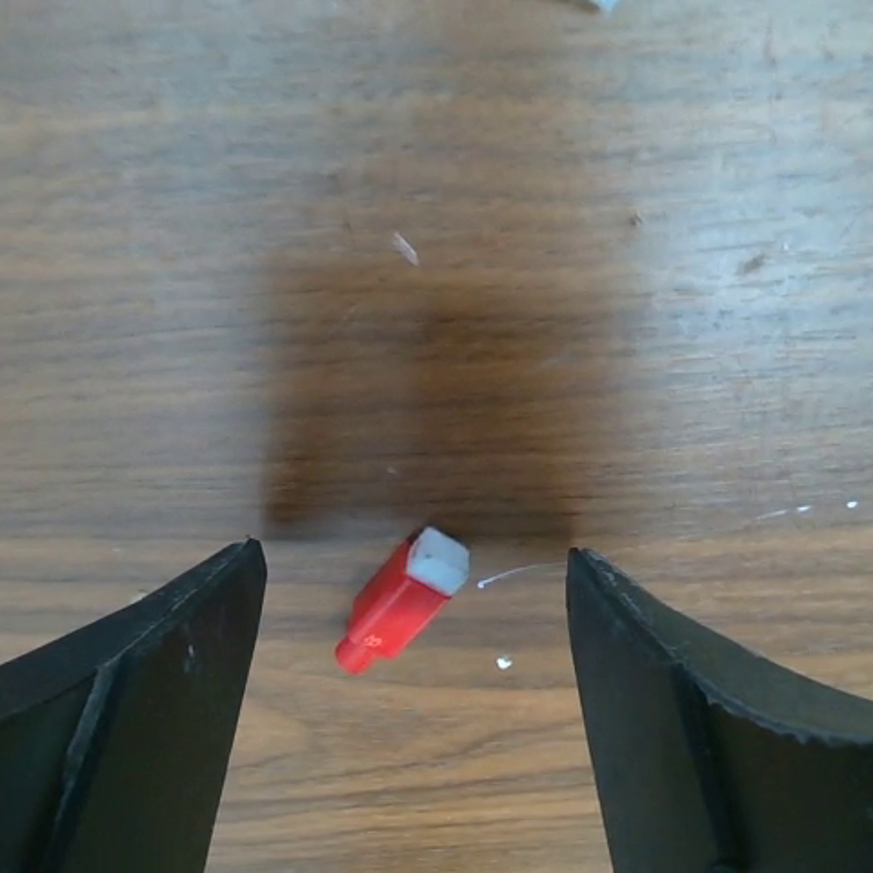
Quick one: is the small red pen cap near <401, 601> under 27 mm wide? Reply YES or NO. YES
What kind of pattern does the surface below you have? Wood grain
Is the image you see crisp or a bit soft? A bit soft
So how far away from us is the small red pen cap near <401, 601> in this picture? 150 mm
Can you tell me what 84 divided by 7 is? 12
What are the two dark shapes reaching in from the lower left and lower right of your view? Gripper fingers
